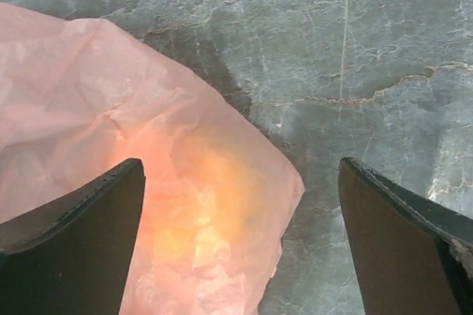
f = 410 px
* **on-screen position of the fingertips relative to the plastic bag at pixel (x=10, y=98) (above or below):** below
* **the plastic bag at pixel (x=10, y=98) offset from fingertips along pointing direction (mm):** 32
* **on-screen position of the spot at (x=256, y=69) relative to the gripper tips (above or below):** above
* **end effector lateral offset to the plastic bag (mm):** left: 97
